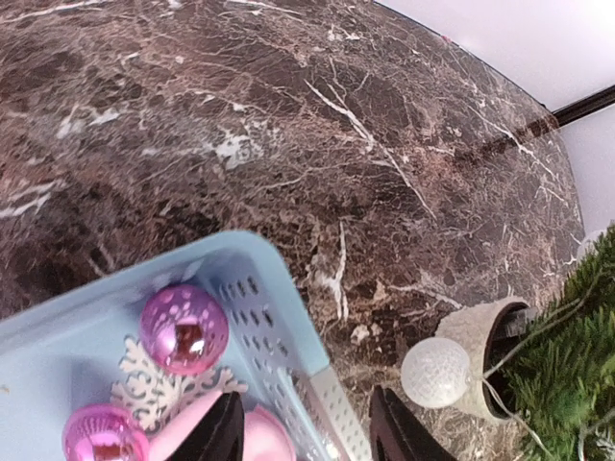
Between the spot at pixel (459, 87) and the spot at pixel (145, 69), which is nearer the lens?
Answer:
The spot at pixel (145, 69)
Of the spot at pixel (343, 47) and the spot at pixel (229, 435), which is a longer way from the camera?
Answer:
The spot at pixel (343, 47)
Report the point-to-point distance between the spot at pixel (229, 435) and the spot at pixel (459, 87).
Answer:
About 44.2 cm
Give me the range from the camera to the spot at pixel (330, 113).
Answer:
About 26.0 cm
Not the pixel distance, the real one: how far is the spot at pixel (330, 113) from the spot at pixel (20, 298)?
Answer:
About 26.1 cm
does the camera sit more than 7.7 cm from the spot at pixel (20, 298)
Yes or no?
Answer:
Yes
